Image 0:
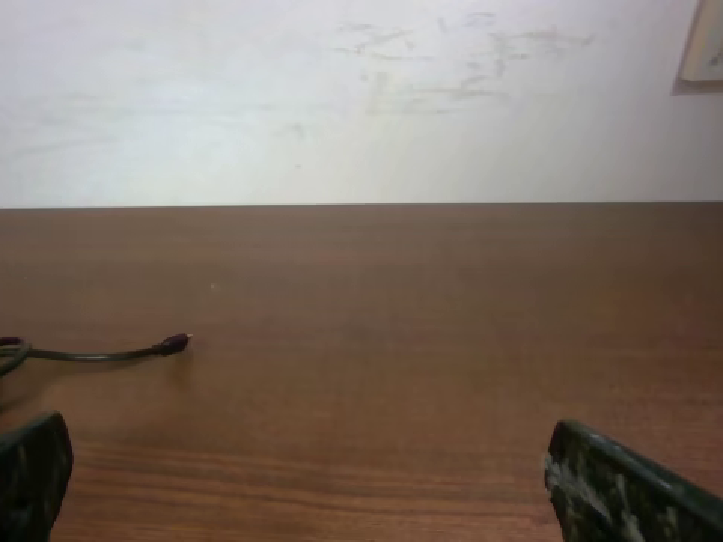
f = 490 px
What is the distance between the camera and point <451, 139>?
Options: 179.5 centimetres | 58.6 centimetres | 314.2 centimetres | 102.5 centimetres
58.6 centimetres
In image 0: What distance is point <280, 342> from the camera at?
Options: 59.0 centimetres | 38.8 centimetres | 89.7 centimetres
38.8 centimetres
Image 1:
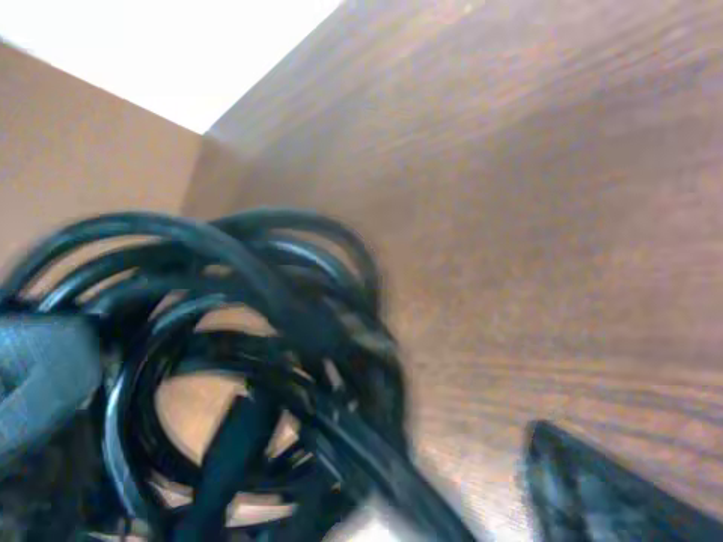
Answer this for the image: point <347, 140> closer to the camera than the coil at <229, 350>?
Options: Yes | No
No
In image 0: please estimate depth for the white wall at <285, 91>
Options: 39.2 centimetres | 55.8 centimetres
55.8 centimetres
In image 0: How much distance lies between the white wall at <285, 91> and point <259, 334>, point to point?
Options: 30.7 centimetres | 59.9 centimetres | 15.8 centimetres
30.7 centimetres
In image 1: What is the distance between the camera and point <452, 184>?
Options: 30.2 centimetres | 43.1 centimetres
30.2 centimetres
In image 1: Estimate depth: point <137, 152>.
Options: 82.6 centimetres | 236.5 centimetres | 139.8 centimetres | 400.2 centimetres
82.6 centimetres
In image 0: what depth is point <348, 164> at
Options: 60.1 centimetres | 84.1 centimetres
60.1 centimetres
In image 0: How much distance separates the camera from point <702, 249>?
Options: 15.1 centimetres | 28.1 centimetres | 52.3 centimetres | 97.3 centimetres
52.3 centimetres
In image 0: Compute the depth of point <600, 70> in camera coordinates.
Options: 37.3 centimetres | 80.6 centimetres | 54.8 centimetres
54.8 centimetres
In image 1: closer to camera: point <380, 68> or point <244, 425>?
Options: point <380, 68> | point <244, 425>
point <244, 425>
